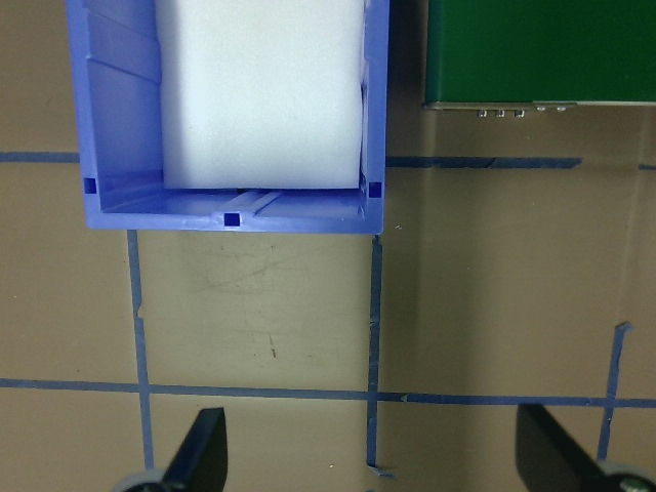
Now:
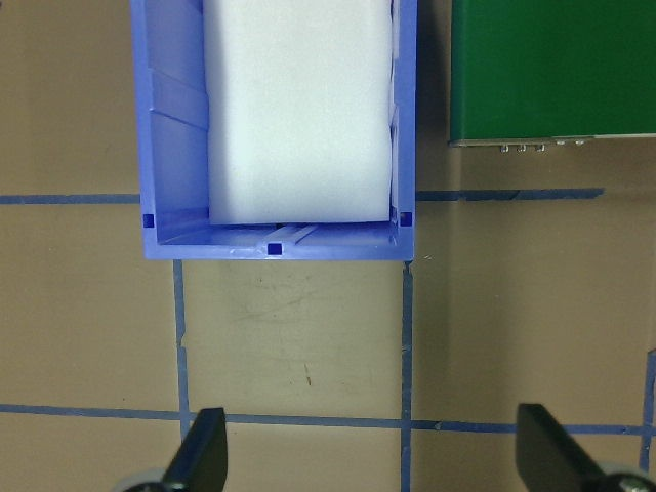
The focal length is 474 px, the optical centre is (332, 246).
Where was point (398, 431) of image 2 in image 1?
[364, 403]
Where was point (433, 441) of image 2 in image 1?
[399, 412]
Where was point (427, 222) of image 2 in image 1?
[398, 190]
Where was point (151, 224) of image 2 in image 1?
[93, 190]
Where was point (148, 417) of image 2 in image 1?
[104, 390]
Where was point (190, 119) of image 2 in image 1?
[137, 69]
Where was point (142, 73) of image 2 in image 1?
[77, 15]
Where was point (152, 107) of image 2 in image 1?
[89, 54]
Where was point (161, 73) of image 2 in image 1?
[100, 16]
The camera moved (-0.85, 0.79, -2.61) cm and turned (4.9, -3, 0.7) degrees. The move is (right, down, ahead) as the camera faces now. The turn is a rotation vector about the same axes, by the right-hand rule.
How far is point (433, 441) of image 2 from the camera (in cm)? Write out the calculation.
In image 1: (399, 412)
Lens distortion: small
Corrected for the turn = (399, 412) rotated by (-4.9, 3, -0.7) degrees = (430, 460)
Parallax in y = 460 - 441 = 19 px
Pixels from centre = 460 - 246 = 214 px
Depth = (focal length * move down - pixels from centre * move ahead) / parallax = (474 * 0.79 - 214 * (-2.61)) / 19 = (374.46 - (-558.54)) / 19 = 933 / 19 = 49.1 cm
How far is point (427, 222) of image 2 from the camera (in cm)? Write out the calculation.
In image 1: (398, 190)
Lens distortion: small
Corrected for the turn = (398, 190) rotated by (-4.9, 3, -0.7) degrees = (423, 230)
Parallax in y = 230 - 222 = 8 px, too small to triangulate
Depth: about 46.4 cm
